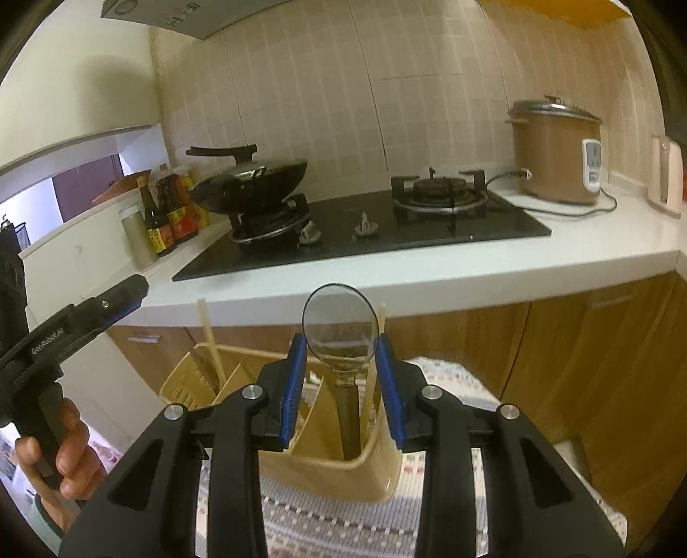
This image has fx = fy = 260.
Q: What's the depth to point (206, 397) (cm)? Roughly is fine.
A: It's about 22 centimetres away.
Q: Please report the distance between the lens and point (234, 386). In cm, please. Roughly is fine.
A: Depth: 20 centimetres.
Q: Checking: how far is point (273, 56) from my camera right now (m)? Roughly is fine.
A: Point (273, 56) sits about 0.62 metres away.
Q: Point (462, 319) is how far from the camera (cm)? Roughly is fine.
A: I'd say 34 centimetres.
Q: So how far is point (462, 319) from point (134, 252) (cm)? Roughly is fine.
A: roughly 83 centimetres
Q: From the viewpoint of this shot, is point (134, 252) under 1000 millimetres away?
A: Yes
